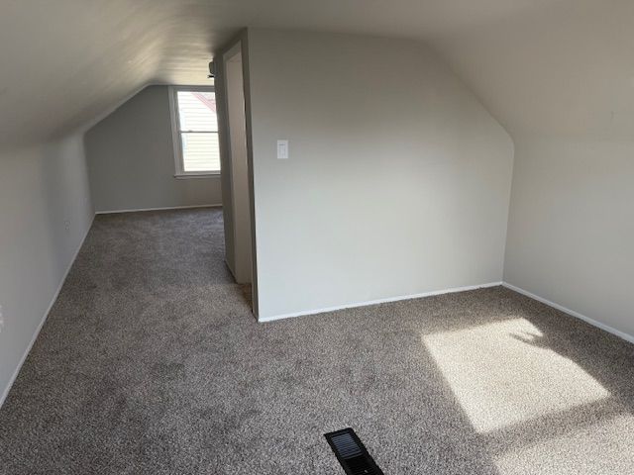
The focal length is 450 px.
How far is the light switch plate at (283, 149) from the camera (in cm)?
284.0
